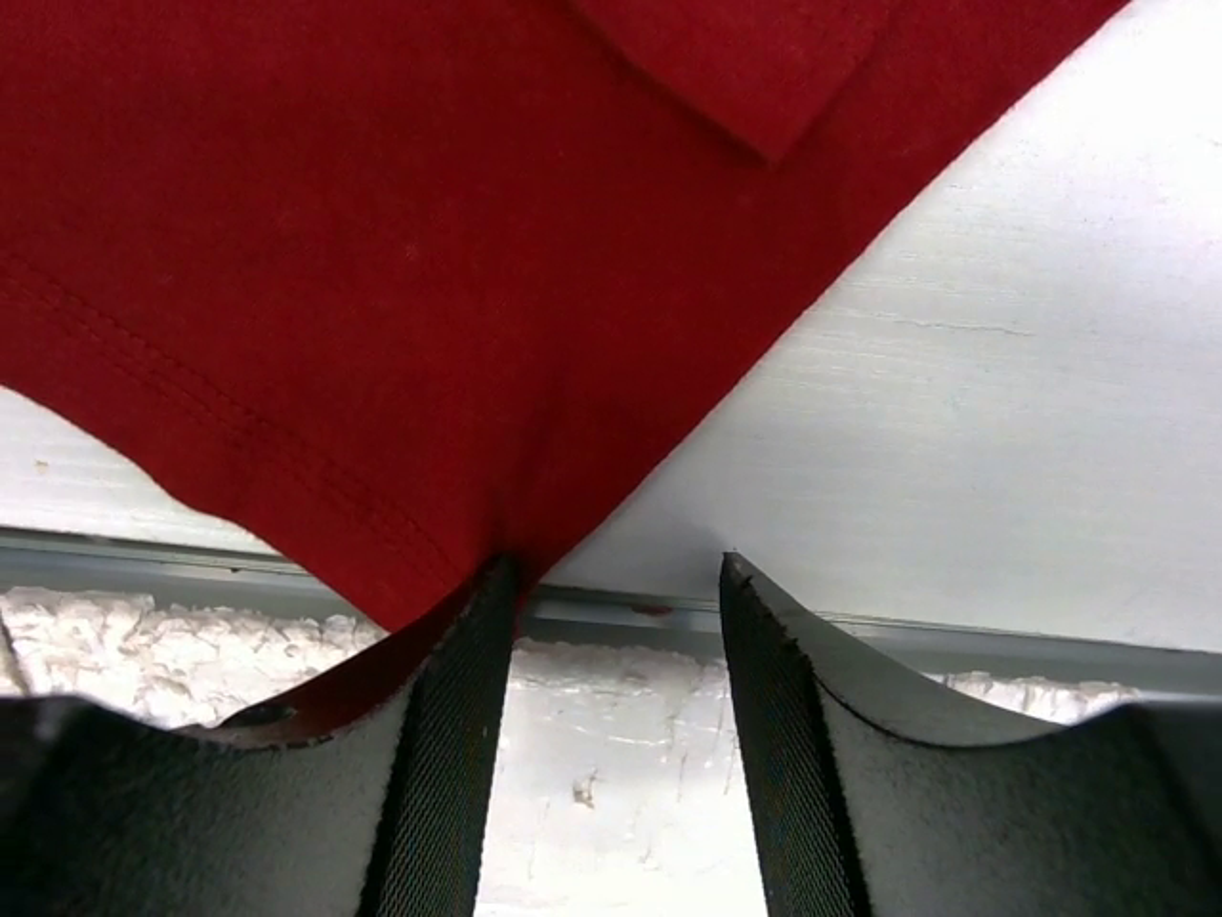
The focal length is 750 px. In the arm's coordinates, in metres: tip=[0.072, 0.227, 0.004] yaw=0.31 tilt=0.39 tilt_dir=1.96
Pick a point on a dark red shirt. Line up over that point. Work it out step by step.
Dark red shirt: pixel (382, 249)
Going straight down, the gripper lands at: (619, 560)
Offset right in the image ~ -0.038 m
Offset up in the image ~ 0.062 m
Image right, in the arm's axes = (cos(yaw), sin(yaw)) = (cos(0.31), sin(0.31)) = (0.952, 0.305)
Image up, in the arm's axes = (-sin(yaw), cos(yaw)) = (-0.305, 0.952)
Move = offset right * image right + offset up * image up = -0.038 * (0.952, 0.305) + 0.062 * (-0.305, 0.952) = (-0.055, 0.047) m
Goal = tip + move = (0.072, 0.227) + (-0.055, 0.047) = (0.017, 0.274) m
Distance to move = sqrt((-0.055)**2 + 0.047**2) = 0.072 m
Lined up already (within 0.02 m)? 0.072 >= 0.02, so no
